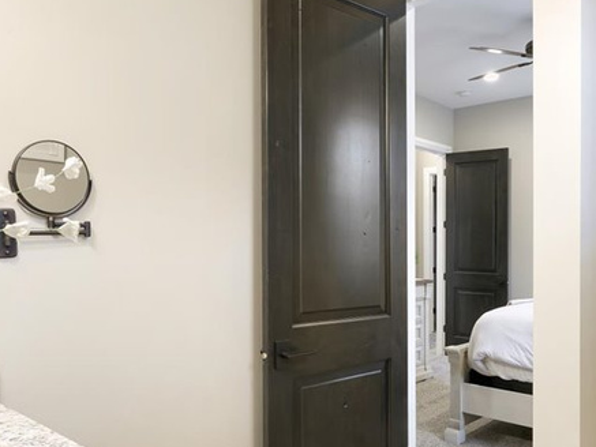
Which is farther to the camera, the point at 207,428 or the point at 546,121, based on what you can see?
the point at 207,428

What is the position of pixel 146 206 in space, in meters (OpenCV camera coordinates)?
(-0.46, -0.05, 1.90)

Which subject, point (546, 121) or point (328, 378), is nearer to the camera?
point (546, 121)

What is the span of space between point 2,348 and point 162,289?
1.60ft

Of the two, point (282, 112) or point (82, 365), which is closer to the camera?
point (82, 365)

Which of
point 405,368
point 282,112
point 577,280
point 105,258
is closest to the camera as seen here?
point 577,280

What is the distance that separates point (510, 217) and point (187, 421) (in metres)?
5.10

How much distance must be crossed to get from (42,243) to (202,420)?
79cm

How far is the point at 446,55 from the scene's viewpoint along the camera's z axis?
488 cm

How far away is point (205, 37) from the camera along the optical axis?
2067mm

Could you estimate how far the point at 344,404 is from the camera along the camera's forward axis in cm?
233

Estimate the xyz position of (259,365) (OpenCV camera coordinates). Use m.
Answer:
(-0.13, 0.52, 2.19)

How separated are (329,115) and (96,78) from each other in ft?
2.85

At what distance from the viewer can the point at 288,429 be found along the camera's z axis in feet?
7.05

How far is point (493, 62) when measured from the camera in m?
5.06

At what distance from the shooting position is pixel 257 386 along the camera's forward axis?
7.20ft

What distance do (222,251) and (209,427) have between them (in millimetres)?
596

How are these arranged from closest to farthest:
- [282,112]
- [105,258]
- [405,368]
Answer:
[105,258] → [282,112] → [405,368]

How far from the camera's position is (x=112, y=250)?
1.82 metres

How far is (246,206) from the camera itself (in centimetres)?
217

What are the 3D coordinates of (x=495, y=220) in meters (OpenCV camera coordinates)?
(2.12, -0.03, 6.34)

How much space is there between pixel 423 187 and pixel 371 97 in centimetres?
461

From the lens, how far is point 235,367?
212 centimetres
